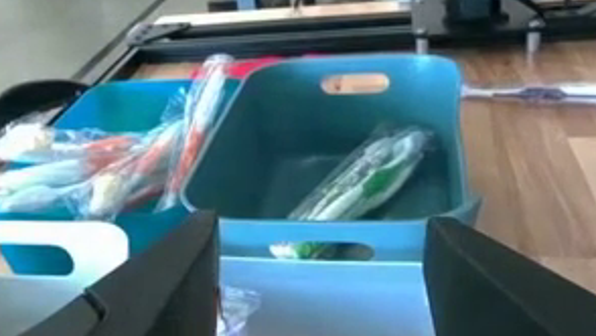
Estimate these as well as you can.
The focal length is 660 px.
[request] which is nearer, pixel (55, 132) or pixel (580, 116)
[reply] pixel (55, 132)
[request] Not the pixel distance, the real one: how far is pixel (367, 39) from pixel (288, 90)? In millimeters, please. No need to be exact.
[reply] 246
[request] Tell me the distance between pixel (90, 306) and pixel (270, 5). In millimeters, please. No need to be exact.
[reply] 1906
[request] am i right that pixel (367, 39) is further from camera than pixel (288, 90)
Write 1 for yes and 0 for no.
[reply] 1
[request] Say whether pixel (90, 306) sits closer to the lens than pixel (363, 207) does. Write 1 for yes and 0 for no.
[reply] 1
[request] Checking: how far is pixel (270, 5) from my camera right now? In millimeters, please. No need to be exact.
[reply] 1912
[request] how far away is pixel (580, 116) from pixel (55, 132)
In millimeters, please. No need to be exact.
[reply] 388
